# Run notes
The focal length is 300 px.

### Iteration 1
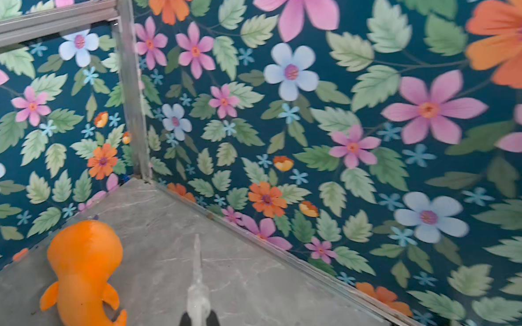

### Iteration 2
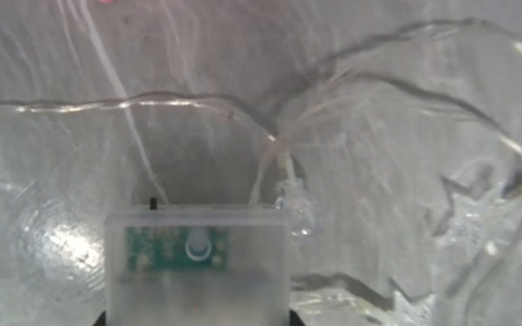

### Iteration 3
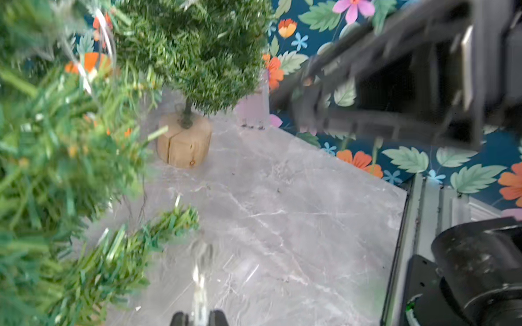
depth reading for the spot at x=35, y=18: 0.091 meters.
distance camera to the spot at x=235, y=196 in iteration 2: 0.103 meters.
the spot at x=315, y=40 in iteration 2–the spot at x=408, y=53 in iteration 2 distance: 0.034 meters.
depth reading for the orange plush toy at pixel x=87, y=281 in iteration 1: 0.449 meters.
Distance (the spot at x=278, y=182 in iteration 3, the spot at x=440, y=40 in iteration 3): 0.406 meters.
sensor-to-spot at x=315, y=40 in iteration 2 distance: 0.104 meters.
